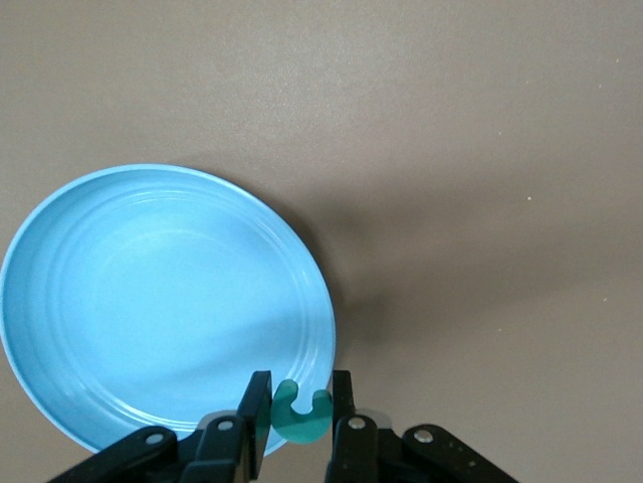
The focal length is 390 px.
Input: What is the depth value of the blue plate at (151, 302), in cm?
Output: That's 24.2 cm.
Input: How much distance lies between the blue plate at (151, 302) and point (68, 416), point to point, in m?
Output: That's roughly 0.090 m.
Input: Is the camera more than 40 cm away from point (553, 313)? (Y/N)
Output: N
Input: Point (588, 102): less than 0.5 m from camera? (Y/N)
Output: Y
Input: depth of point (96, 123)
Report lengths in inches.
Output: About 8.8 in from the camera.
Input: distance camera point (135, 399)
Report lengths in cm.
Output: Somewhere near 25.6 cm.
